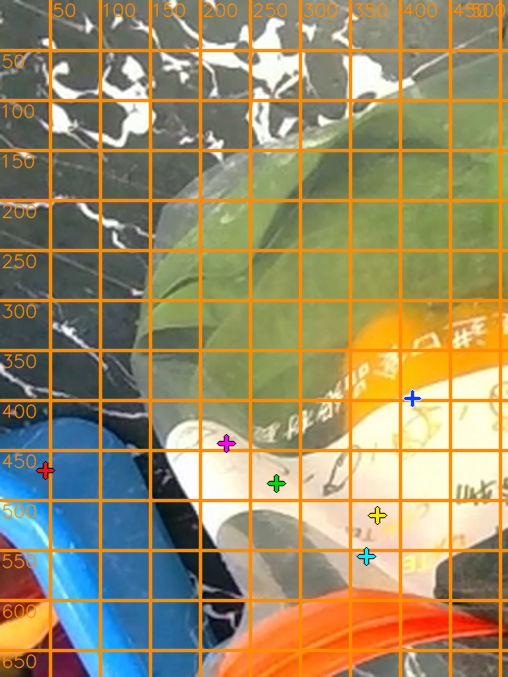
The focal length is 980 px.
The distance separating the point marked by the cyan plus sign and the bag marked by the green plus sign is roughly 2.6 cm.
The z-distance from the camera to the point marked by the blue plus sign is 19.1 cm.
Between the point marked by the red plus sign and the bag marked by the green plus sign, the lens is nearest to the bag marked by the green plus sign.
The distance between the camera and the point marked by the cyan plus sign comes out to 15.8 cm.
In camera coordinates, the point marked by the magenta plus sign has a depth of 19.1 cm.
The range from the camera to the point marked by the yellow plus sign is 16.7 cm.
